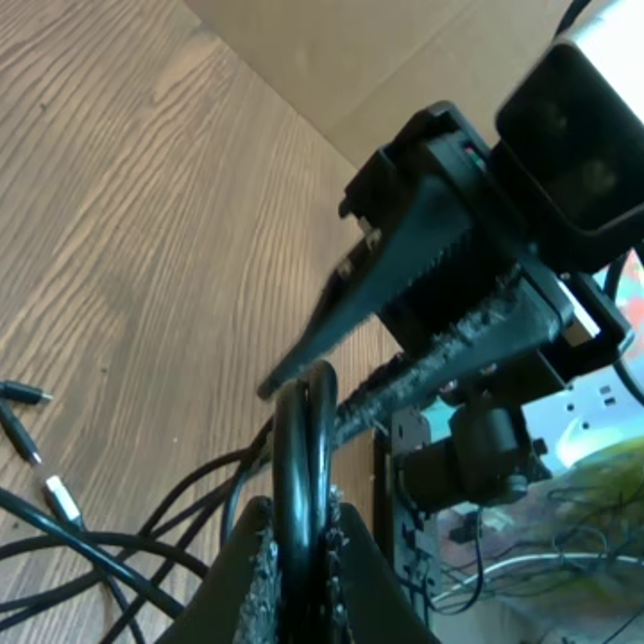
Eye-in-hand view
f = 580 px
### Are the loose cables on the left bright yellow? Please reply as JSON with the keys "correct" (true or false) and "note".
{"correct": false, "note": "The loose cables on the left are black, not bright yellow."}

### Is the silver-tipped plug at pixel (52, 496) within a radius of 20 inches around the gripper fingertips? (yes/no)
Yes.

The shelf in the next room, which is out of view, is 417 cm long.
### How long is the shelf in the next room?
417 cm

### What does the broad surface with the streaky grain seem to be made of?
Wood, or a wood-look laminate

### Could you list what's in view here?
There are black cables, small plugs, a black robot arm with a gripper, a wood-grained surface, and a colourful patch with wires on the right.

